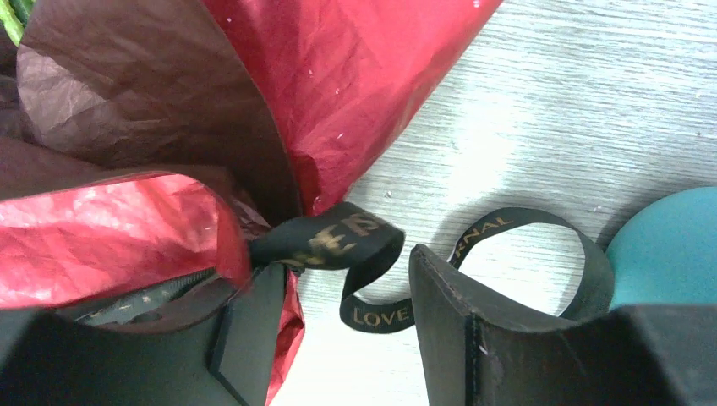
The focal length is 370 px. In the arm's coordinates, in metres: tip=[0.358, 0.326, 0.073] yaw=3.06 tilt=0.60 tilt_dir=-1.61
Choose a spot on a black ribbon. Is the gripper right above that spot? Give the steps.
Black ribbon: at (344, 238)
Where the gripper would land: (350, 211)
Error right in the picture: about 0.001 m
Error up in the picture: about 0.017 m (measured parallel to the ground, though from here the point appears below the landing spot)
Picture right, in the arm's axes = (cos(yaw), sin(yaw)) = (cos(3.06), sin(3.06)) = (-0.997, 0.082)
Picture up, in the arm's axes = (-sin(yaw), cos(yaw)) = (-0.082, -0.997)
Move = error right * picture right + error up * picture up = 0.001 * (-0.997, 0.082) + 0.017 * (-0.082, -0.997) = (-0.002, -0.017) m
Target = tip + move = (0.358, 0.326) + (-0.002, -0.017) = (0.356, 0.309) m
Distance to move = sqrt((-0.002)^2 + (-0.017)^2) = 0.017 m
Lined up (within 0.02 m)? 0.017 < 0.02, so yes
